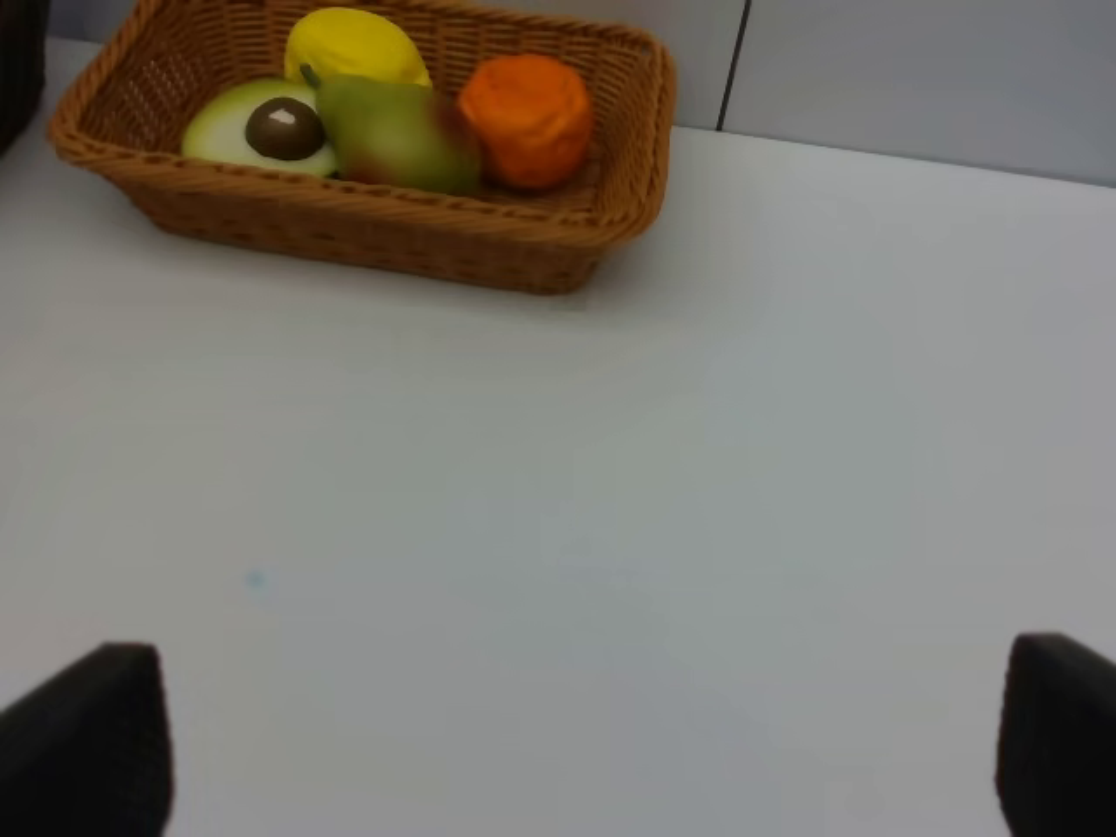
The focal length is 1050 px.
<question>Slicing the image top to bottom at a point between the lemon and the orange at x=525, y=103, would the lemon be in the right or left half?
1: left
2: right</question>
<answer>1</answer>
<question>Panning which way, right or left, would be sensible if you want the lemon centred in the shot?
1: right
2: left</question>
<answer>2</answer>
